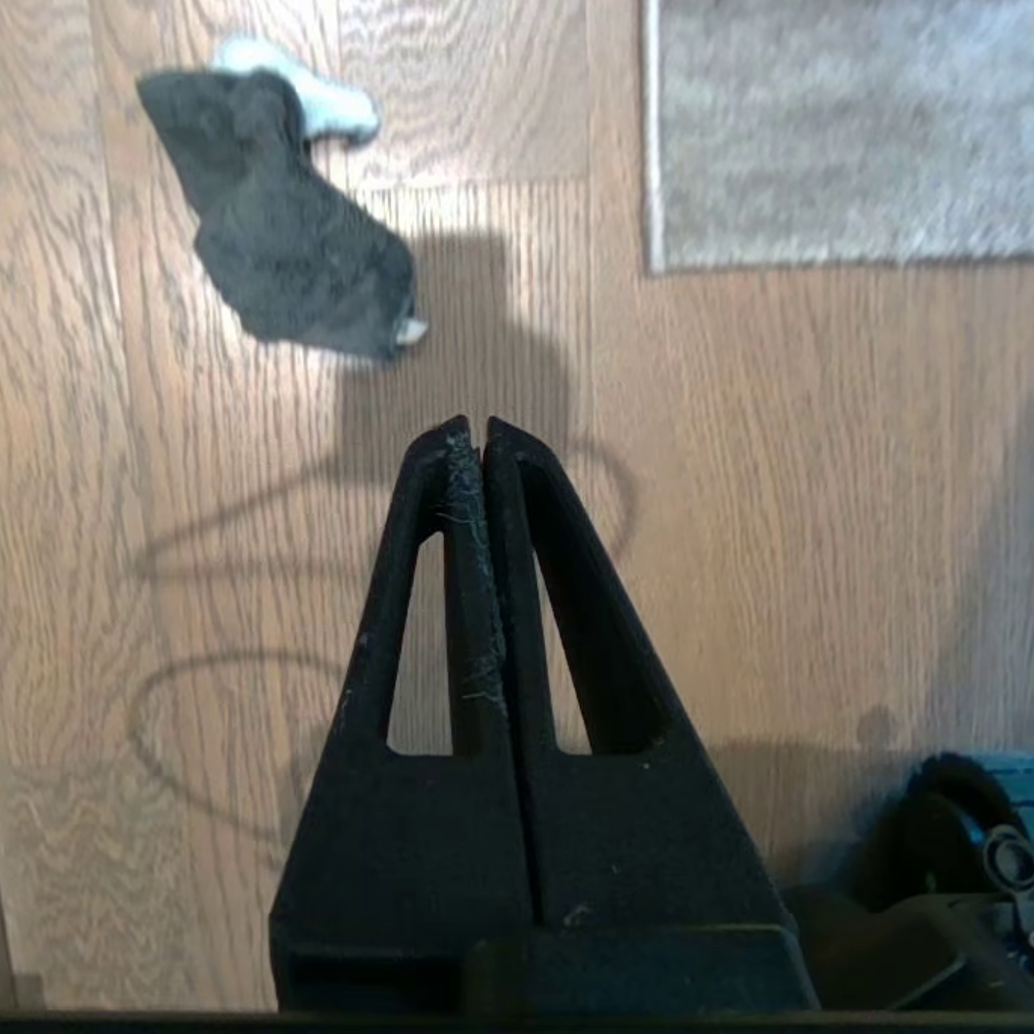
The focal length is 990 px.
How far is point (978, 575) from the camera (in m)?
0.57
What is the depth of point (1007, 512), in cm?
55.8
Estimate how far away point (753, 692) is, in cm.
58.2
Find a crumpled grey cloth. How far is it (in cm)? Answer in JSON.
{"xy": [286, 243], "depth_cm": 45.0}
